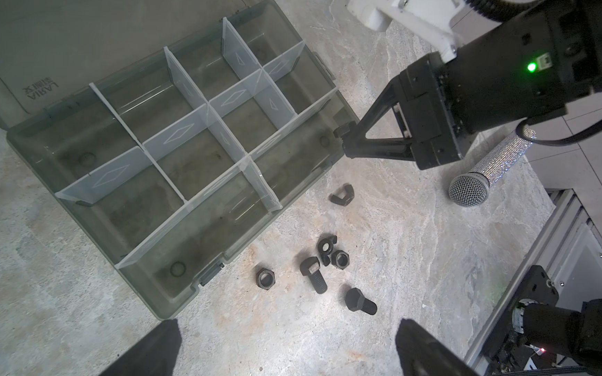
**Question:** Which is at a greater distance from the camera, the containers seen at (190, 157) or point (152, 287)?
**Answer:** containers seen at (190, 157)

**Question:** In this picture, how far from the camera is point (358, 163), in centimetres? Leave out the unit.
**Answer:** 35.3

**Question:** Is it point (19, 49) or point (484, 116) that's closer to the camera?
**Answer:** point (484, 116)

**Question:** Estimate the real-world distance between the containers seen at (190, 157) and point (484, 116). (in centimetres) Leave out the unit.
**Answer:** 27.3

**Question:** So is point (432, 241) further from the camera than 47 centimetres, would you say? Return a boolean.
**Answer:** false

